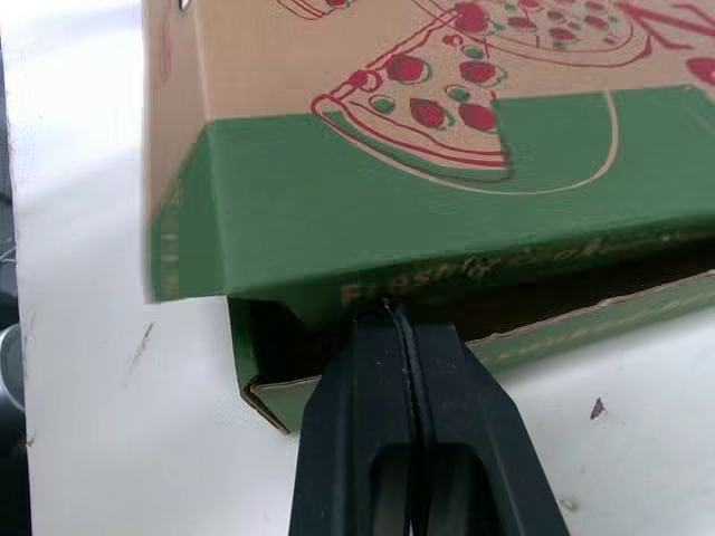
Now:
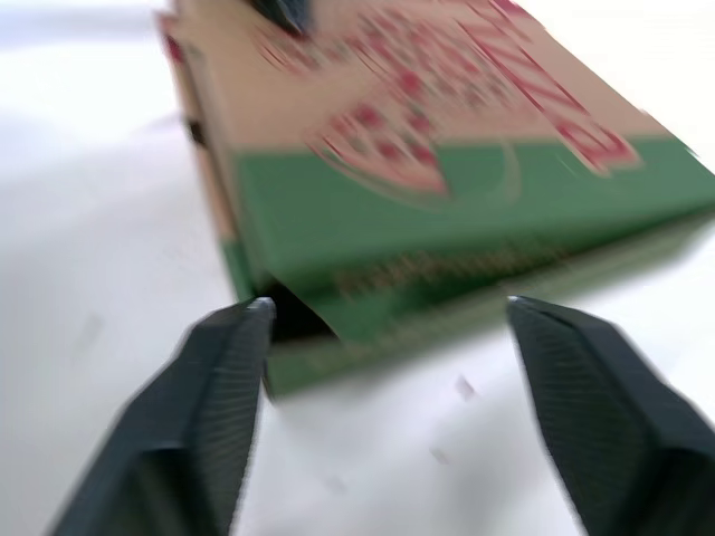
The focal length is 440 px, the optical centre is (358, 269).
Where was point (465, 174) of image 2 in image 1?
[540, 142]
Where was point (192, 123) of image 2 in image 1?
moved
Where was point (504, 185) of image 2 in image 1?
[601, 157]
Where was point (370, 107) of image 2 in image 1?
[407, 53]
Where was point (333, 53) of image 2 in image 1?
out of view
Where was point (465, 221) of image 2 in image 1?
[534, 214]
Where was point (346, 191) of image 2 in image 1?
[356, 173]
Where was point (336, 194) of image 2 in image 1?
[340, 178]
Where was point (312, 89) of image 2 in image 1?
[329, 35]
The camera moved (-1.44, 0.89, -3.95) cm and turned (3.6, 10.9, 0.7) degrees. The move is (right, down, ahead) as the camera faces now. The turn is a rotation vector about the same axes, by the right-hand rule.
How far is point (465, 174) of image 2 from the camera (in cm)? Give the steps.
Match in image 1: (540, 142)
Lens distortion: small
With the camera's turn undone = (540, 142) rotated by (-3.6, -10.9, -0.7) degrees = (445, 176)
Parallax in x = 445 - 465 = -20 px
Pixels from centre = 445 - 358 = 87 px
Depth = (focal length · move right - pixels from centre · move ahead) / parallax = (440 · (-1.44) - 87 · (-3.95)) / (-20) = (-633.6 - (-343.65)) / (-20) = -289.95 / (-20) = 14.5 cm
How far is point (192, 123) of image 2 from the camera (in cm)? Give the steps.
Match in image 1: it moved, so can't triangulate
Depth by eye ≈ 15.6 cm
